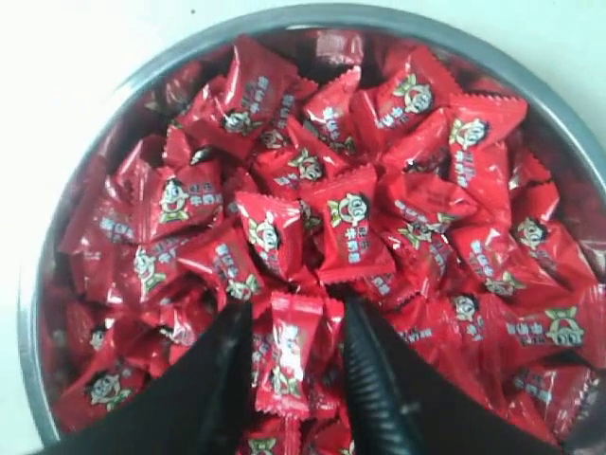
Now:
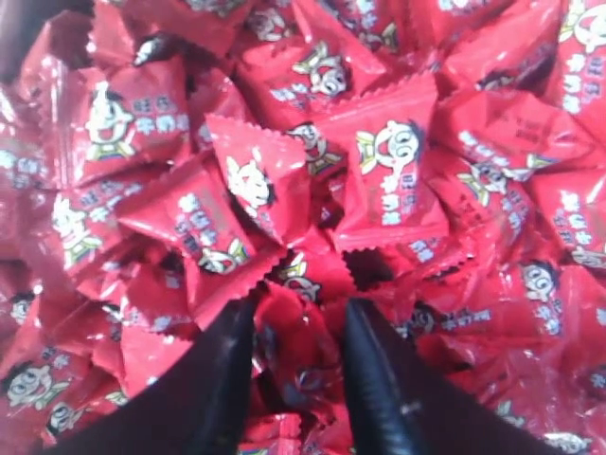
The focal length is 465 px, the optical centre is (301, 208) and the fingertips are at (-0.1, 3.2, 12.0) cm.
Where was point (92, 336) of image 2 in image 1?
[150, 354]
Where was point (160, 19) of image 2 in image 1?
[207, 137]
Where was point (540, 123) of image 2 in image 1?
[442, 193]
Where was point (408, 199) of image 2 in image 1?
[364, 243]
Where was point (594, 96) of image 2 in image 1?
[472, 175]
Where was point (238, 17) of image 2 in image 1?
[254, 135]
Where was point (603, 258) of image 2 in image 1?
[504, 285]
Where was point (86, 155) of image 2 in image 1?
[159, 220]
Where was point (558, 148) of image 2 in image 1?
[456, 209]
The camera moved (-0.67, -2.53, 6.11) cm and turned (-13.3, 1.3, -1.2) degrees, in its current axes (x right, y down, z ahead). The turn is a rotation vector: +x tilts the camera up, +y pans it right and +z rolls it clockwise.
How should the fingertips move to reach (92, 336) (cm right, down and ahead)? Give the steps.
In image 1: (150, 354)
Lens distortion: small
Without the rotation = (150, 354) rotated by (13.3, -1.3, 1.2) degrees = (143, 239)
Disparity in y = 239 - 336 = -97 px
Pixels from centre = 239 - 208 = 31 px
Depth = (focal length × move down - pixels from centre × move ahead) / disparity = (465 × (-2.53) - 31 × 6.11) / (-97) = (-1176.45 - 189.41) / (-97) = -1365.86 / (-97) = 14.1 cm
Right of the camera = (x - centre x) × depth / focal length = (92 - 301) × 14.1 / 465 = -6.3 cm
Down from the camera = (y - centre y) × depth / focal length = (336 - 208) × 14.1 / 465 = 3.9 cm
Offset = (right, down, depth) - fingertips = (-6.3, 3.9, 14.1) - (-0.1, 3.2, 12.0) = (-6.2, 0.7, 2.1) cm
Between the fingers? no
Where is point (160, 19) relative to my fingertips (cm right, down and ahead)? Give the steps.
In image 1: (207, 137)
Lens distortion: small
Without the rotation = (207, 137) rotated by (13.3, -1.3, 1.2) degrees = (192, 17)
Disparity in x = 192 - 160 = 32 px
Pixels from centre = 192 - 301 = -109 px
Depth = (focal length × move right - pixels from centre × move ahead) / disparity = (465 × (-0.67) - (-109) × 6.11) / 32 = (-311.55 - (-665.99)) / 32 = 354.44 / 32 = 11.1 cm
Right of the camera = (x - centre x) × depth / focal length = (160 - 301) × 11.1 / 465 = -3.4 cm
Down from the camera = (y - centre y) × depth / focal length = (19 - 208) × 11.1 / 465 = -4.5 cm
Offset = (right, down, depth) - fingertips = (-3.4, -4.5, 11.1) - (-0.1, 3.2, 12.0) = (-3.3, -7.7, -0.9) cm
Between the fingers? no
